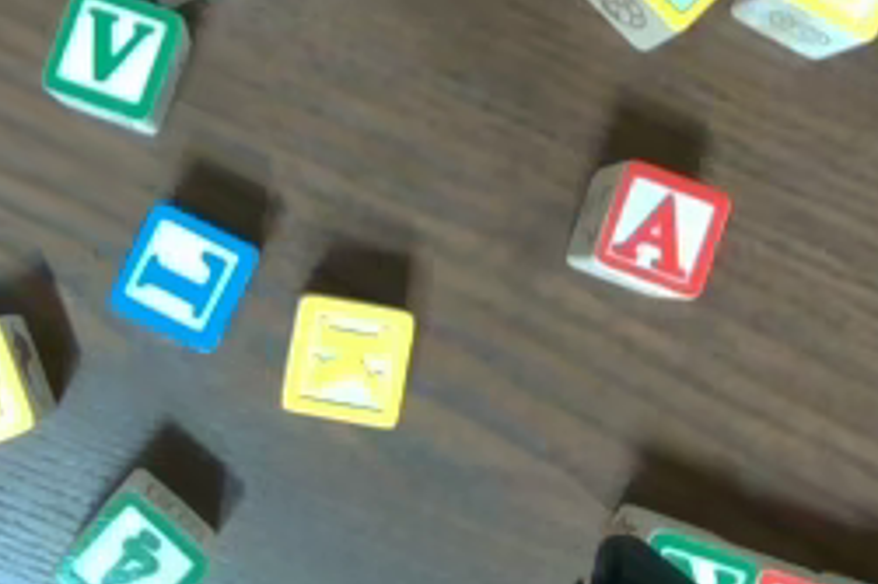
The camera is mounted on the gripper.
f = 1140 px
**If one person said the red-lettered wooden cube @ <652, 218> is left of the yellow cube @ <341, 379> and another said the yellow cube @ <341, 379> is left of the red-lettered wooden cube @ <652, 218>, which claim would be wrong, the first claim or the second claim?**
the first claim

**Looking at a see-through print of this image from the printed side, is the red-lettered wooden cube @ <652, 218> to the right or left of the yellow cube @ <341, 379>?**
right

